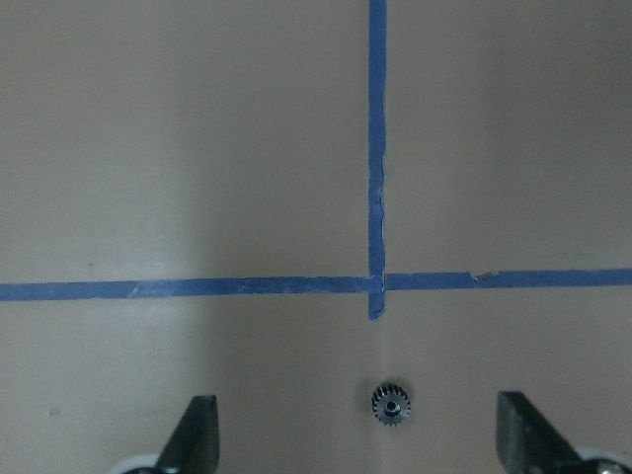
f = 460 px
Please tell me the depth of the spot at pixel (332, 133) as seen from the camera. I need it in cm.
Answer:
24.7 centimeters.
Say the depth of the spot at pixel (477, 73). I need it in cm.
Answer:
24.5 centimeters.
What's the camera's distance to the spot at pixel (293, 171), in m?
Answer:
0.248 meters.
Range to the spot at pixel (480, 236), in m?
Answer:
0.253 meters.
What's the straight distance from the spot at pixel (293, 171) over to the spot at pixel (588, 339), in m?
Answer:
0.192 meters.
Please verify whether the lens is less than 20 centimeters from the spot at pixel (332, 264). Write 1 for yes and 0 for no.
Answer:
0
